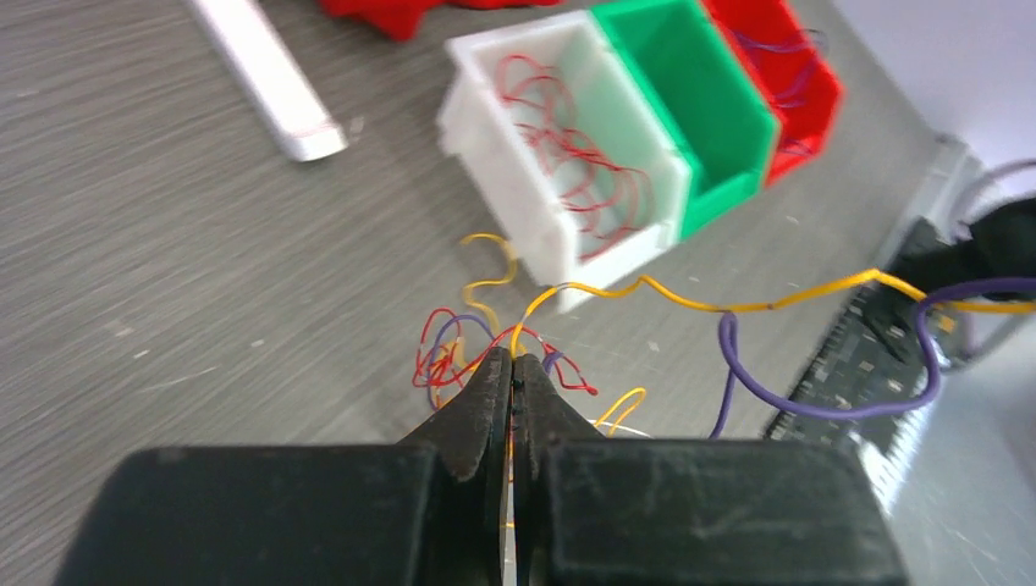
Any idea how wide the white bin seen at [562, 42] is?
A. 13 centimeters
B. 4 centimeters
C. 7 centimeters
A.
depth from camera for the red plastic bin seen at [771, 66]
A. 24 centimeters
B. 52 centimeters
B.
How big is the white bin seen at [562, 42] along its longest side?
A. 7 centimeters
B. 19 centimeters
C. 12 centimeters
B.
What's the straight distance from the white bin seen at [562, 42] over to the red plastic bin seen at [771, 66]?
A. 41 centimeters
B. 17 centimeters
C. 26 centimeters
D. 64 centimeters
C.
